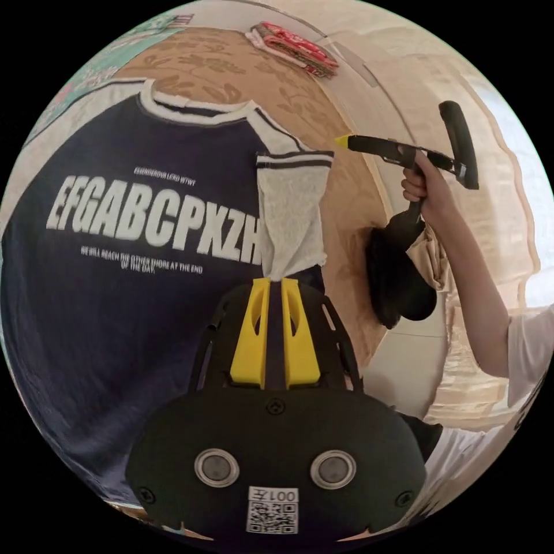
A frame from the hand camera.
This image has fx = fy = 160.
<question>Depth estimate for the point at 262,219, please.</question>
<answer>22.9 cm</answer>
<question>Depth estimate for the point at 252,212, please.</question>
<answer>21.9 cm</answer>
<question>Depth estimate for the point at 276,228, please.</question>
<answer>23.6 cm</answer>
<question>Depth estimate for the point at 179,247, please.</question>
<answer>16.2 cm</answer>
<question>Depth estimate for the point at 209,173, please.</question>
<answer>18.1 cm</answer>
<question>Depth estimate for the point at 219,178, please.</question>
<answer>18.9 cm</answer>
